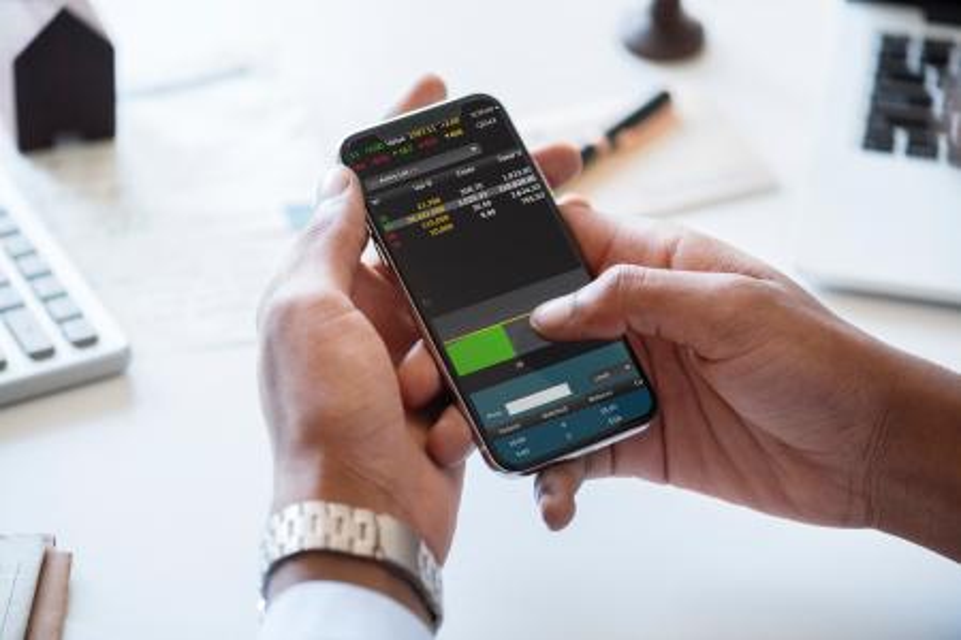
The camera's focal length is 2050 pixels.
Q1. What is the real-world size of the smartphone seen at 492,282 at its longest?
A1. 15.4 centimetres.

Q2. Let's figure out how wide the smartphone seen at 492,282 is.
A2. 7.0 centimetres.

Q3. Tell me the distance from the viewpoint to the smartphone seen at 492,282.
A3. 82.7 centimetres.

